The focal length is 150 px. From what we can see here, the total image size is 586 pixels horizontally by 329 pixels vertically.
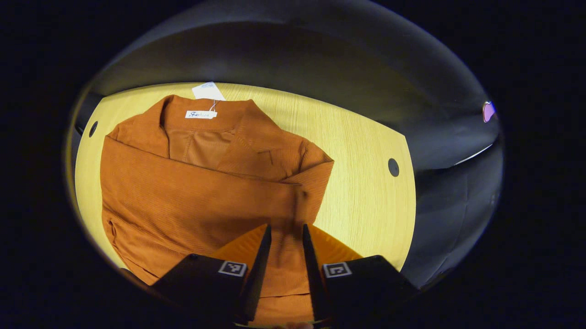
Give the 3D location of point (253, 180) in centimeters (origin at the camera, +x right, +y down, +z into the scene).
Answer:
(-5.1, 1.9, 19.0)

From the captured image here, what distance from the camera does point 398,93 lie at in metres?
0.19

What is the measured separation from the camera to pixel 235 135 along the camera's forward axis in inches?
7.94

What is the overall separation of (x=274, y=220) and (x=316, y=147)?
148 millimetres

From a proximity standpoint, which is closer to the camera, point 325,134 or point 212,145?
point 212,145

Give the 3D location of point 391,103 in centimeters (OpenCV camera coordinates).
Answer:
(21.2, -15.6, 22.8)

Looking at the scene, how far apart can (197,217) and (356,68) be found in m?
0.34

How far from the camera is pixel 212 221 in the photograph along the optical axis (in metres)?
0.15

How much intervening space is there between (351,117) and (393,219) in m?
0.31

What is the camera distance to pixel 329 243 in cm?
10.3

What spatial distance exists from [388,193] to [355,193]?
4.89 inches

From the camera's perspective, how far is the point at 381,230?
26.0 centimetres

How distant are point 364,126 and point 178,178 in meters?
0.39

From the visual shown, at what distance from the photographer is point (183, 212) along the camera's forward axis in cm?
14.3

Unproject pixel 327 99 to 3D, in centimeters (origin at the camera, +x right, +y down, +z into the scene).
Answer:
(7.8, -16.8, 28.0)

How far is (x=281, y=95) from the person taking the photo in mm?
261

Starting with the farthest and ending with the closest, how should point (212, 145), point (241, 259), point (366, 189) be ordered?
point (366, 189)
point (212, 145)
point (241, 259)

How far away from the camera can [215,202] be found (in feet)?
0.53

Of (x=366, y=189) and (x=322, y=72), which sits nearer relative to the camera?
(x=322, y=72)

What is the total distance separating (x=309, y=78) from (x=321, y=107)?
0.09 m

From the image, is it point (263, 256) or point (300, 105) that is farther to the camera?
point (300, 105)

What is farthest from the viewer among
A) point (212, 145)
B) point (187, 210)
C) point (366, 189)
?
point (366, 189)

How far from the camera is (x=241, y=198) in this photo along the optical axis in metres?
0.18
